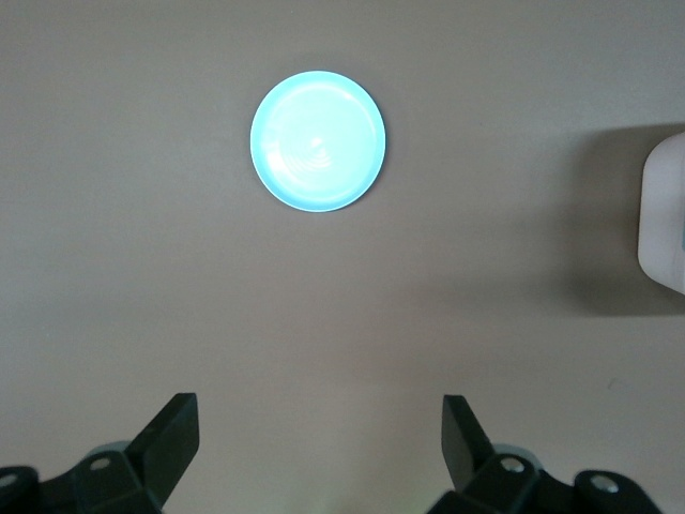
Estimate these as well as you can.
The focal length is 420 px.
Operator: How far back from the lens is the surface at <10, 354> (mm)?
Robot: 682
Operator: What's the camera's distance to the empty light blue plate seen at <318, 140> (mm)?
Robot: 573
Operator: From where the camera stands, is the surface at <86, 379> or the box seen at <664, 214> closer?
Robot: box seen at <664, 214>
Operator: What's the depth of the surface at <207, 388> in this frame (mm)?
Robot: 662
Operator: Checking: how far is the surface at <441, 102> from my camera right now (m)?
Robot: 0.554
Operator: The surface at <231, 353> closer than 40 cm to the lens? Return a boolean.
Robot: false
